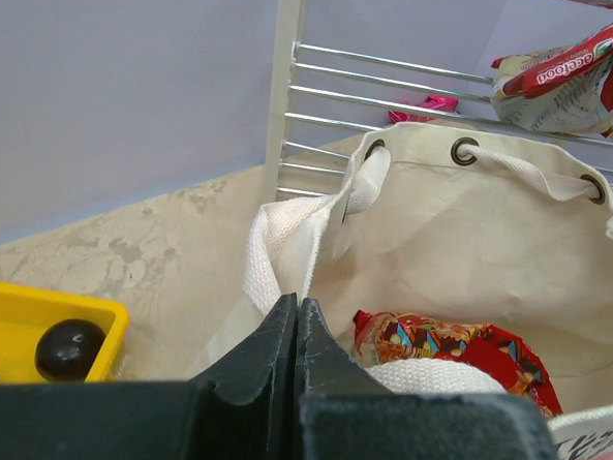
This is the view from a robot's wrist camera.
relative depth the spot at column 8, row 277 wrt the spot at column 497, row 192 - 4 inches
the spot at column 522, row 202 depth - 14 inches
lens-to-spot at column 56, row 99 distance - 18 inches
camera depth of the spot at column 228, row 231 - 22 inches
camera depth of the spot at column 252, row 162 - 27 inches
the spot at column 428, row 198 camera range - 16 inches
